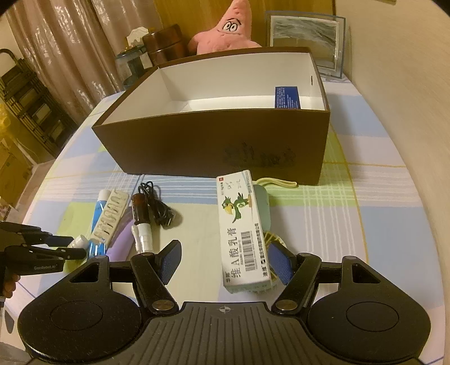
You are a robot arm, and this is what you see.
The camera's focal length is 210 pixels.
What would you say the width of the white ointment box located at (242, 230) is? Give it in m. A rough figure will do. 0.04 m.
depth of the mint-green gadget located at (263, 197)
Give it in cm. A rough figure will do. 25 cm.
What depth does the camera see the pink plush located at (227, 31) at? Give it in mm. 412 mm.
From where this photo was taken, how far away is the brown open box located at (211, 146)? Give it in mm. 262 mm.
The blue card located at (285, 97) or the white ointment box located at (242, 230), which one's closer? The white ointment box.
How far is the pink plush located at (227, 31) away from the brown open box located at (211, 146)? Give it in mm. 382 mm.
